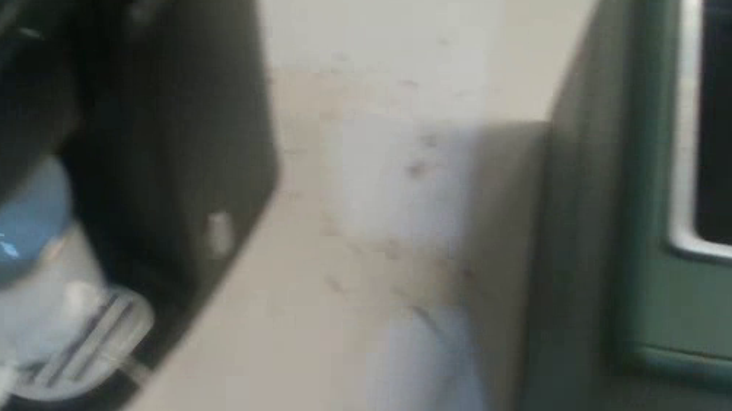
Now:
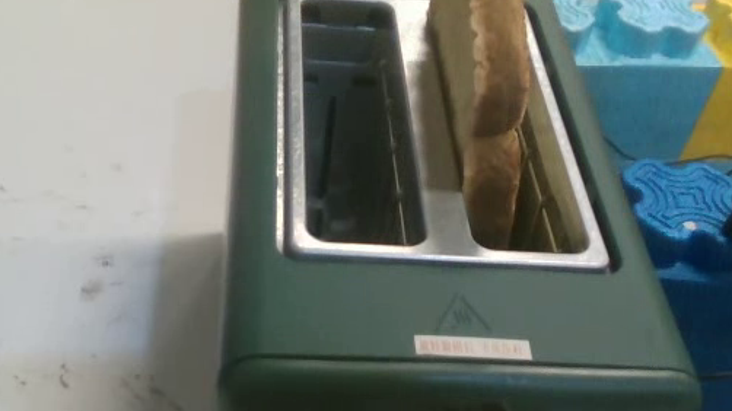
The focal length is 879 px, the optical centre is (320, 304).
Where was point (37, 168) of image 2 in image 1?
[371, 36]
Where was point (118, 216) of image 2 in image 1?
[442, 95]
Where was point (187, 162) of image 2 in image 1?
[508, 41]
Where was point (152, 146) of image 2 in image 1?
[476, 20]
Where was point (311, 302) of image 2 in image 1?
[688, 299]
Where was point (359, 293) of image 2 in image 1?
[731, 296]
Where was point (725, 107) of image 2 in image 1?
out of view
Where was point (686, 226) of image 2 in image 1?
out of view
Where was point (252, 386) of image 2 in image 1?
[631, 366]
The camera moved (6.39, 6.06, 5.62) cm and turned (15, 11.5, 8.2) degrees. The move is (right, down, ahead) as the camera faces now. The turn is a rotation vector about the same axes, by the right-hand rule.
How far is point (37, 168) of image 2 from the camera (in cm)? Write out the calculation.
Match in image 1: (371, 36)
Lens distortion: small
Corrected for the turn = (371, 36) rotated by (-15, -11.5, -8.2) degrees = (173, 280)
Shift in x = 173 - 37 = 136 px
Pixels from centre = 173 - 320 = -147 px
Depth = (focal length * move right - pixels from centre * move ahead) / shift = (879 * 6.39 - (-147) * 5.62) / 136 = (5616.81 - (-826.14)) / 136 = 6442.95 / 136 = 47.4 cm
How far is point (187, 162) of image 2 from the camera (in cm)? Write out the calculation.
Match in image 1: (508, 41)
Lens distortion: small
Corrected for the turn = (508, 41) rotated by (-15, -11.5, -8.2) degrees = (303, 271)
Shift in x = 303 - 187 = 116 px
Pixels from centre = 303 - 320 = -17 px
Depth = (focal length * move right - pixels from centre * move ahead) / shift = (879 * 6.39 - (-17) * 5.62) / 116 = (5616.81 - (-95.54)) / 116 = 5712.35 / 116 = 49.2 cm
